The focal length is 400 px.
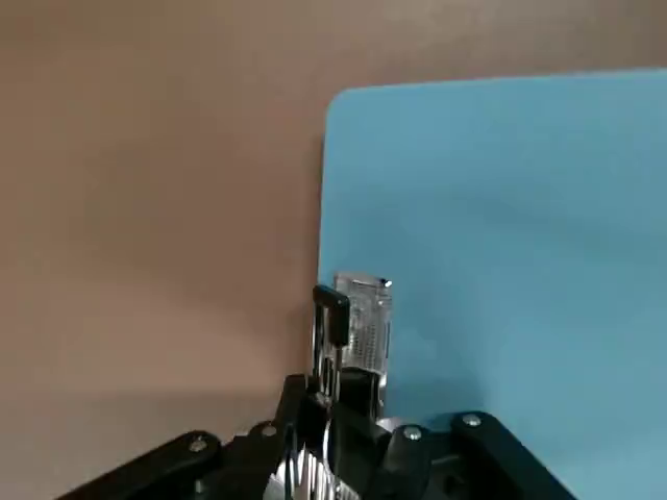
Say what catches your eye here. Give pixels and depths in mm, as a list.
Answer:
- metal clip (361,313): 155 mm

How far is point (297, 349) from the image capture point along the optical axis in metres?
0.168

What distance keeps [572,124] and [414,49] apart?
0.211 ft

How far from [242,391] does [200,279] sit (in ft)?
0.167

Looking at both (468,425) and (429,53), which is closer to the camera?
(468,425)

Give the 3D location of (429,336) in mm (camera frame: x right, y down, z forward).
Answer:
(37, 33, 156)

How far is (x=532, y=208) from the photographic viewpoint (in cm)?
14.9

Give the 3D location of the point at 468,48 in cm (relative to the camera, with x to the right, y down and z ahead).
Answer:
(5.0, -7.6, 14.9)

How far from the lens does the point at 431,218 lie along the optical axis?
0.505 feet

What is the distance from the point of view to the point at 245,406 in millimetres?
173

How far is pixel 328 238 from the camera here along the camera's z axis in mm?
160

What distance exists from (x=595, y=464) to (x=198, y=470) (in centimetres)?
14.2

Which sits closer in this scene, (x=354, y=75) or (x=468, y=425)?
(x=468, y=425)

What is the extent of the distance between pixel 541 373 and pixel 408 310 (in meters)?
0.055

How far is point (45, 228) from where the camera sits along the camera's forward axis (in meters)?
0.170

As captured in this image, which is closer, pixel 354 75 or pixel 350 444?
pixel 350 444

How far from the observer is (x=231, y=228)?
0.538 feet

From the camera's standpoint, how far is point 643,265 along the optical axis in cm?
14.4
